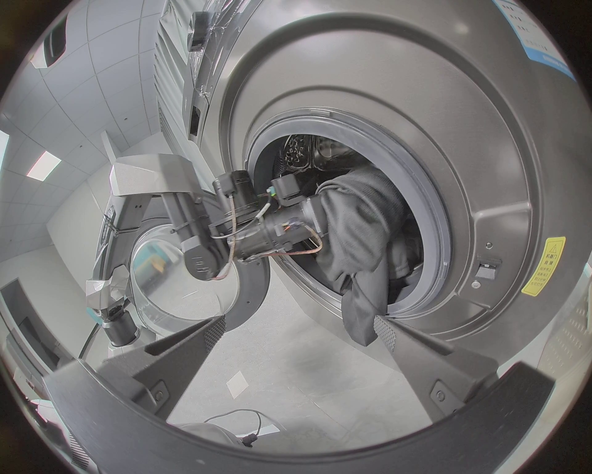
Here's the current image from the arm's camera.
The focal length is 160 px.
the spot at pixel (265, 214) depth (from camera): 21 cm.
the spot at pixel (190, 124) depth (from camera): 26 cm.
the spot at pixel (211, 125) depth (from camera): 22 cm.
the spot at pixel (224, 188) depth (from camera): 18 cm.
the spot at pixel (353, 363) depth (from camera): 41 cm.
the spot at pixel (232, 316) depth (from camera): 43 cm.
